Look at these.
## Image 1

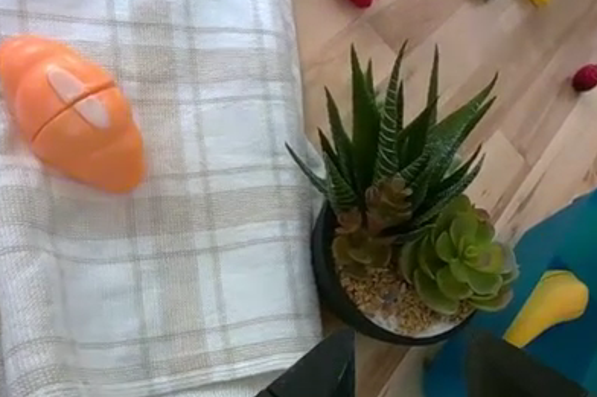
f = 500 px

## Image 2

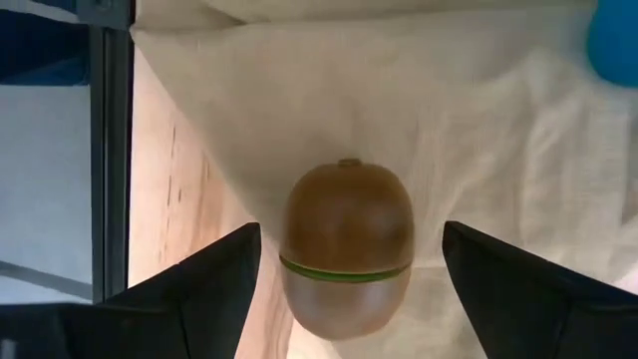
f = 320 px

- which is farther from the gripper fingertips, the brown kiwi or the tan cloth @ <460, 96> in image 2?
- the tan cloth
